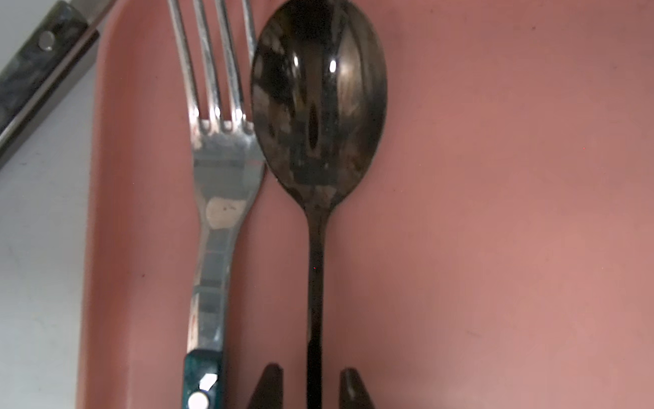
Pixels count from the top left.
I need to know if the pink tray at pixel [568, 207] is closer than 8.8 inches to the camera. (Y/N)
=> Y
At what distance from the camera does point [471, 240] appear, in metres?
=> 0.103 metres
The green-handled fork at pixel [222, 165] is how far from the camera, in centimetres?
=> 10.2 centimetres
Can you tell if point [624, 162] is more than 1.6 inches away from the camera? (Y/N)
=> Y
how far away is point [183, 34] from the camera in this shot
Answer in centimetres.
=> 10.3 centimetres
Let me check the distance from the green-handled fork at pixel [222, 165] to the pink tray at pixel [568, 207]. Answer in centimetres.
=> 10.3 centimetres
